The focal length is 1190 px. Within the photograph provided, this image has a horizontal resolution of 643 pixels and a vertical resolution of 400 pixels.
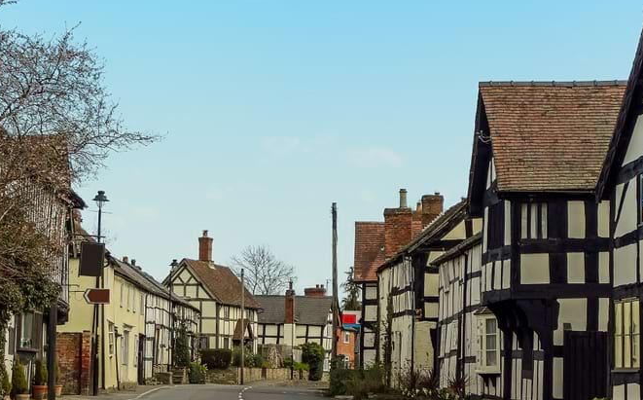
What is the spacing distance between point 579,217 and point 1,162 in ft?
56.3

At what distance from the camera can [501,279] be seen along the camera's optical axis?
32.9 meters

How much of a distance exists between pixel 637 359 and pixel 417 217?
125 ft

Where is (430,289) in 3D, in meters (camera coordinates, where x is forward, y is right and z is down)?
(49.08, 4.51, 3.70)

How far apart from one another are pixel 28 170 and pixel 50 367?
22481 mm

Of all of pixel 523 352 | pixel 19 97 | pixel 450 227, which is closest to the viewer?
pixel 19 97

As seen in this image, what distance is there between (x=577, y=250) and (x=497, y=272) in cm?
249

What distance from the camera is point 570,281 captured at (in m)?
31.8

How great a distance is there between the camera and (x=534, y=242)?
105ft

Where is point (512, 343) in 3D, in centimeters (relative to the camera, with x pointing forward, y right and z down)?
(3476, 560, 420)

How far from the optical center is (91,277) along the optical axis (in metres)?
54.0

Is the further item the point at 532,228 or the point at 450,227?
the point at 450,227

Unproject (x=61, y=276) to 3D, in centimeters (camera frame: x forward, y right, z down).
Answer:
(4147, -900, 267)

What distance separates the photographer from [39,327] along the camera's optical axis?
42.6 m

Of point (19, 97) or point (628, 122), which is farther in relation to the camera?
point (628, 122)

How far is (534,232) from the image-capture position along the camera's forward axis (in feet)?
105

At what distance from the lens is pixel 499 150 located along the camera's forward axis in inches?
1301

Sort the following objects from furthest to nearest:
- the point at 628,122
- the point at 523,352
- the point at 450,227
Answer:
1. the point at 450,227
2. the point at 523,352
3. the point at 628,122

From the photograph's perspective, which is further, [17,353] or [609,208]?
[17,353]

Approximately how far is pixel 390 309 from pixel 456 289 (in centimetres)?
1331

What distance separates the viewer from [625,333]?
27.5 meters

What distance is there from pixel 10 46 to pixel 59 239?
807 centimetres

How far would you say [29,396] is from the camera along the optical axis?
36.4 m
